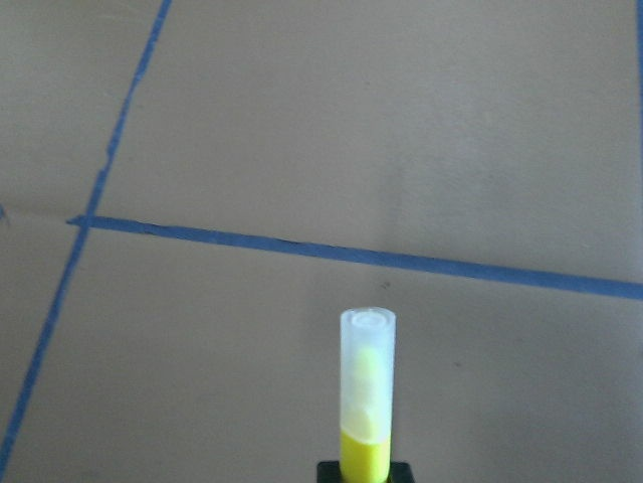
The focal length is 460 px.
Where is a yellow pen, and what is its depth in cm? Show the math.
Pixel: (367, 327)
Edges: (341, 394), (392, 395)
Size in the image = √((392 - 341)² + (395 - 394)²) = 51 px
Actual size ≈ 1.5 cm
Distance = focal length · actual size / size in the image = 460 · 1.5 / 51 = 13.5 cm
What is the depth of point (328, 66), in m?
0.378
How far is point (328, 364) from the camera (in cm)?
29.9
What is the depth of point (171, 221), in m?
0.356
